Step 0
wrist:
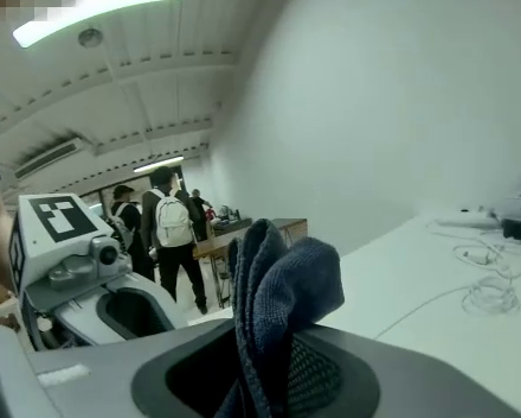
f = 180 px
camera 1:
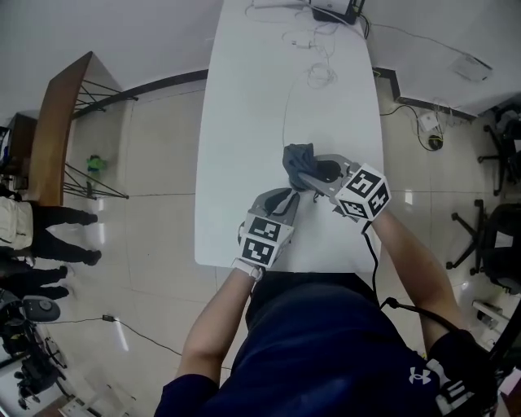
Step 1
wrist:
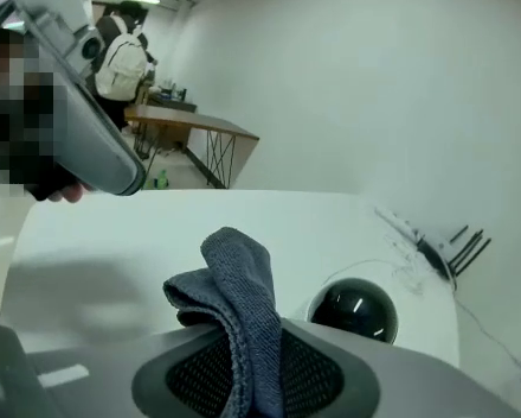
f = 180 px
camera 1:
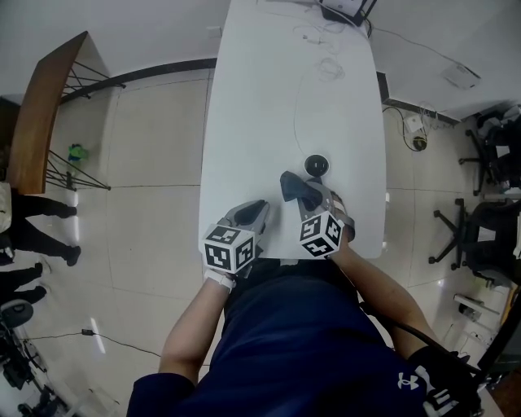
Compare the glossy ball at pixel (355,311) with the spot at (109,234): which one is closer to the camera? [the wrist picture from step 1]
From the camera's viewpoint, the closer of the glossy ball at pixel (355,311) and the spot at (109,234) is the glossy ball at pixel (355,311).
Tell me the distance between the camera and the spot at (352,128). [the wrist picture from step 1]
The image puts the spot at (352,128) at a depth of 96.5cm.
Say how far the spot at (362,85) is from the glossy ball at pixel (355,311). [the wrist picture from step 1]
Straight-line distance, the spot at (362,85) to the glossy ball at pixel (355,311): 124.8cm.
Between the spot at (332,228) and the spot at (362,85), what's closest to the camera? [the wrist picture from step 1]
Out of the spot at (332,228) and the spot at (362,85), closest to the camera is the spot at (332,228).
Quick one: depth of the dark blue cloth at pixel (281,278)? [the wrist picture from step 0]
Along the camera's viewing axis, the dark blue cloth at pixel (281,278) is 8.5cm out.
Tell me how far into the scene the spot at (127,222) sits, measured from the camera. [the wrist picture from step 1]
The estimated depth of the spot at (127,222) from the camera is 22.6cm.
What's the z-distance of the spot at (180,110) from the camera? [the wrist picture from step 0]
In camera coordinates, the spot at (180,110) has a depth of 291.9cm.
